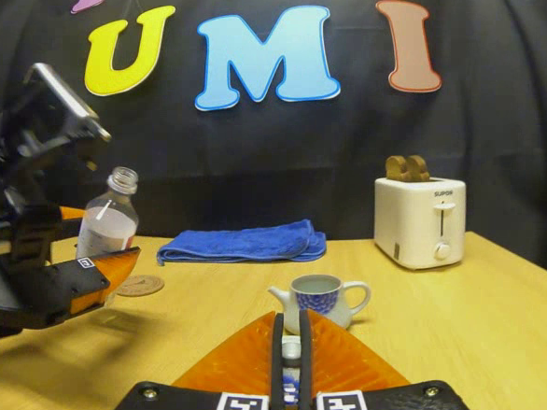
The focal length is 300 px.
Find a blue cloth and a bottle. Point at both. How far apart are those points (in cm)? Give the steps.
Blue cloth: pixel (292, 241), depth ≈ 60.7 cm
Bottle: pixel (105, 218), depth ≈ 25.8 cm
Offset across the image ≈ 21.3 cm
Depth offset = 60.7 - 25.8 = 34.9 cm
Total distance = √(offset across the image² + depth offset²) = √(21.3² + 34.9²) = 40.9 cm
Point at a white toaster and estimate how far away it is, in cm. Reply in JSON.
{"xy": [417, 206], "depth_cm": 45.5}
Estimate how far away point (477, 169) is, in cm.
66.3
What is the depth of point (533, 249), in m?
0.546
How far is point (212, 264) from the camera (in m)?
0.567
